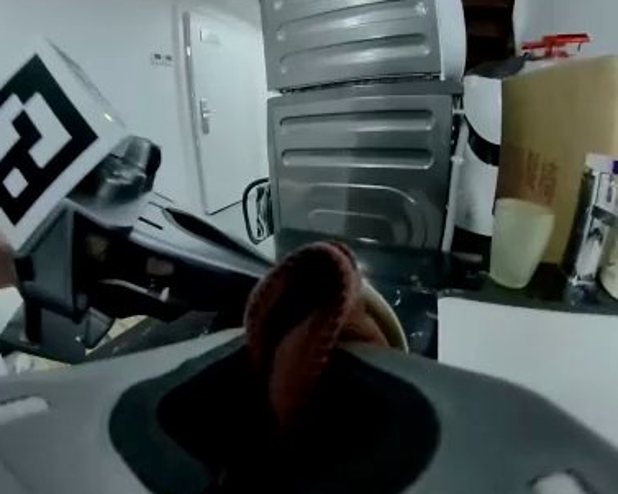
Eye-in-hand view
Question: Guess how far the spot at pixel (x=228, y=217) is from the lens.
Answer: 2.44 meters

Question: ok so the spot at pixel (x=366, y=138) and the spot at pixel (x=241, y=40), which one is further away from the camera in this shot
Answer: the spot at pixel (x=241, y=40)

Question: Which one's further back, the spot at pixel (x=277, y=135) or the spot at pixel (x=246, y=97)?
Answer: the spot at pixel (x=246, y=97)

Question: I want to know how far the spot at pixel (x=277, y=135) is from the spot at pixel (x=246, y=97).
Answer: 2.35 meters

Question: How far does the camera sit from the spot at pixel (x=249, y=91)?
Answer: 2.50 meters

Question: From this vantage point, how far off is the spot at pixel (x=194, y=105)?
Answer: 1.87 meters

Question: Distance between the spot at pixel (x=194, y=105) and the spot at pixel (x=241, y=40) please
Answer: 1.17 meters

